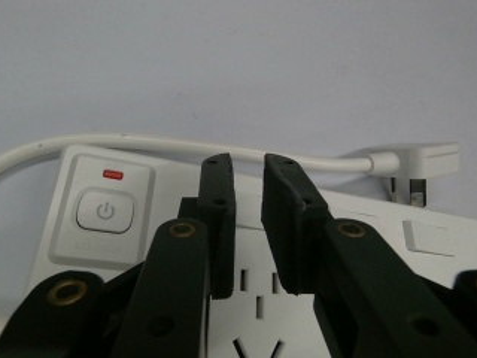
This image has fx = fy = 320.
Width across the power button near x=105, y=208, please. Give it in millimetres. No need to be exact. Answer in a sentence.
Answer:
From the image, the width of the power button near x=105, y=208 is estimated at 17mm.
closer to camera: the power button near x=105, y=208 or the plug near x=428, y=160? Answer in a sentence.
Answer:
Measured from the camera, the closer of the power button near x=105, y=208 and the plug near x=428, y=160 is the power button.
